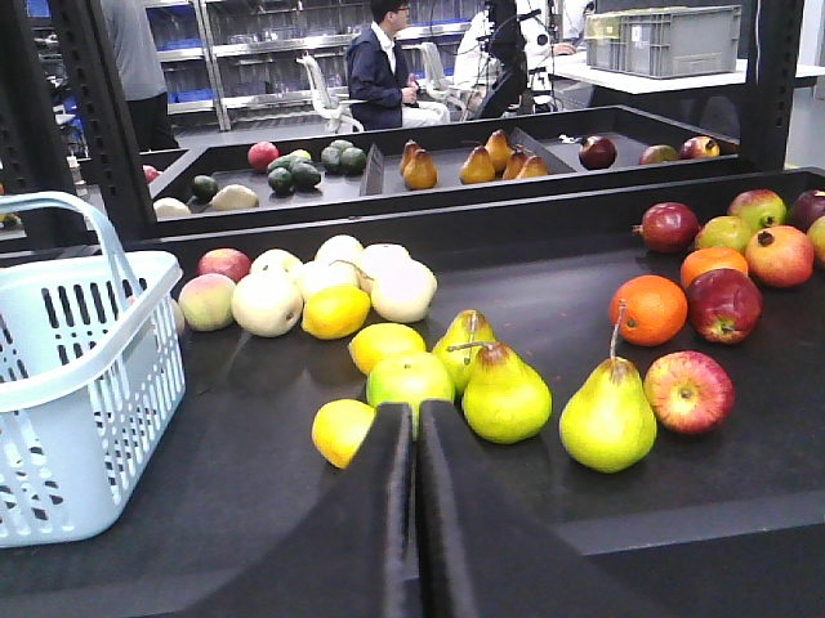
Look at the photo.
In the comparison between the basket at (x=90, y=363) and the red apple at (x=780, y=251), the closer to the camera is the basket.
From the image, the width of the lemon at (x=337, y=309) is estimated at 7.8 cm.
